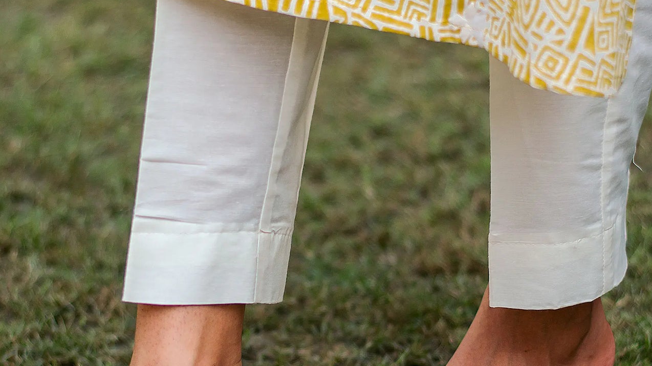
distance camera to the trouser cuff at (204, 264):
1.243 metres
